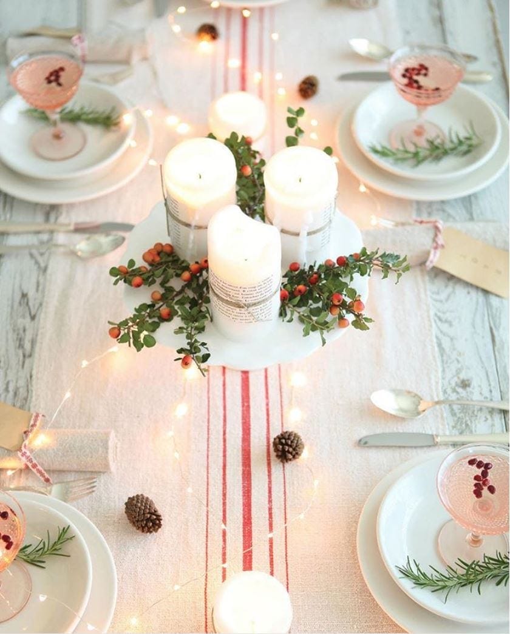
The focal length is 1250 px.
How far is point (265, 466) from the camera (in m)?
1.35
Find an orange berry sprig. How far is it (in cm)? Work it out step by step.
Pixel: (167, 301)
Edge pixels: (152, 247), (184, 366)
Span in the image = sqrt((184 - 152)**2 + (366 - 247)**2) = 123 px
Actual span ~ 13.3 cm
Depth = focal length * actual span / span in the image = 1250 * 13.3 / 123 = 135.2 cm
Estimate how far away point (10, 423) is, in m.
1.34
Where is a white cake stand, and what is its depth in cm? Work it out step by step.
Pixel: (218, 343)
Edge pixels: (125, 286), (365, 300)
Span in the image = sqrt((365 - 125)**2 + (300 - 286)**2) = 240 px
Actual span ~ 25.6 cm
Depth = focal length * actual span / span in the image = 1250 * 25.6 / 240 = 133.3 cm
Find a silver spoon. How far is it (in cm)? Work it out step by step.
Pixel: (384, 51)
Edge pixels: (350, 45), (477, 59)
Span in the image = sqrt((477 - 350)**2 + (59 - 45)**2) = 128 px
Actual span ~ 17.6 cm
Depth = focal length * actual span / span in the image = 1250 * 17.6 / 128 = 171.9 cm
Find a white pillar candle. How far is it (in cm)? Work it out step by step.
Pixel: (243, 275)
Edge pixels: (237, 206), (248, 339)
Span in the image = sqrt((248 - 237)**2 + (339 - 206)**2) = 133 px
Actual span ~ 13.4 cm
Depth = focal length * actual span / span in the image = 1250 * 13.4 / 133 = 125.9 cm
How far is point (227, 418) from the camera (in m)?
1.38
